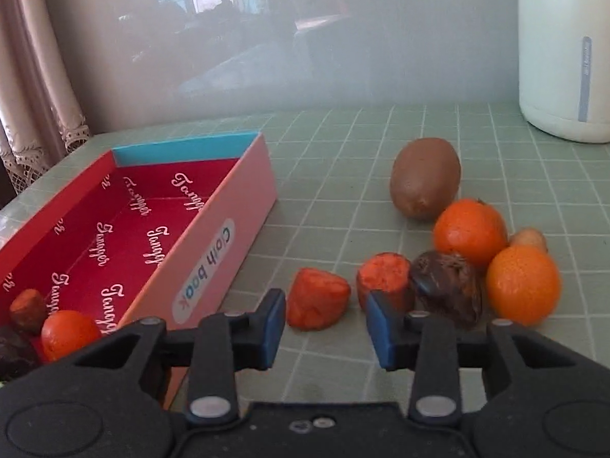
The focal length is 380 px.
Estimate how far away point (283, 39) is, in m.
0.454
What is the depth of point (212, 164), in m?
0.297
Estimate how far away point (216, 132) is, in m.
0.448
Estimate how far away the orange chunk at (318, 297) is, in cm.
19.6
